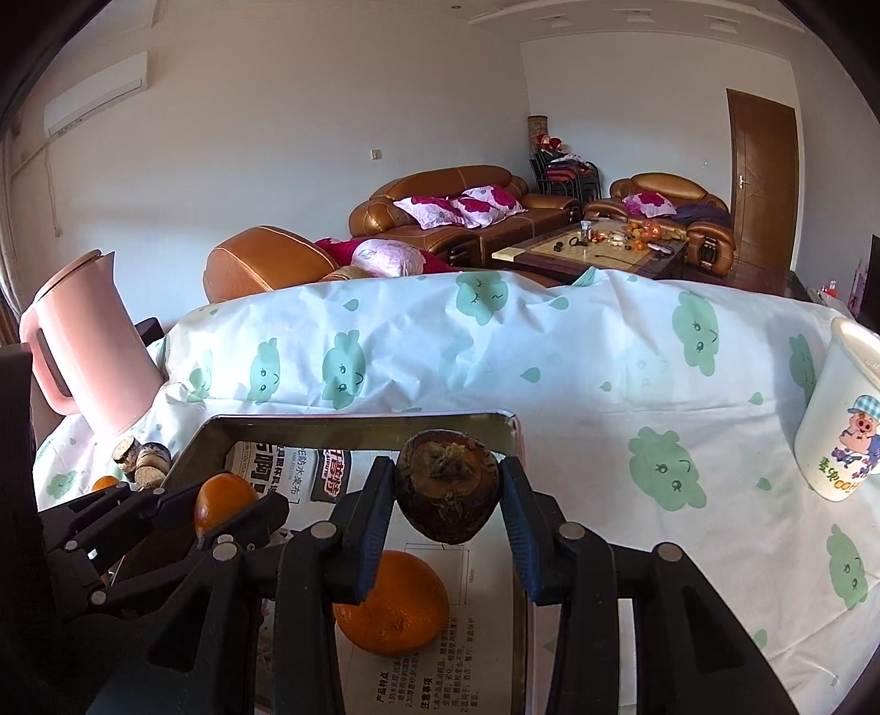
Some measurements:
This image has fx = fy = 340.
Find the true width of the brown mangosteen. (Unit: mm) 36 millimeters
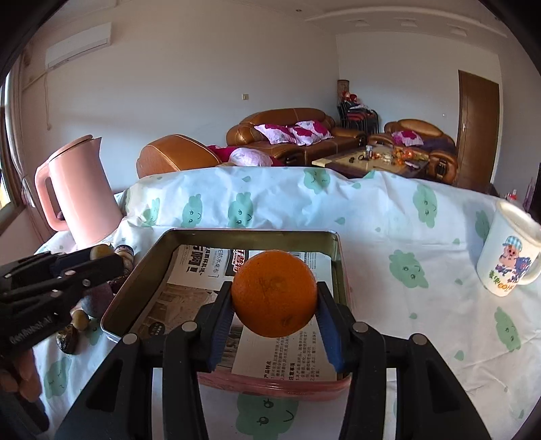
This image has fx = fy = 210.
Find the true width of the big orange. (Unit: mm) 44 millimeters
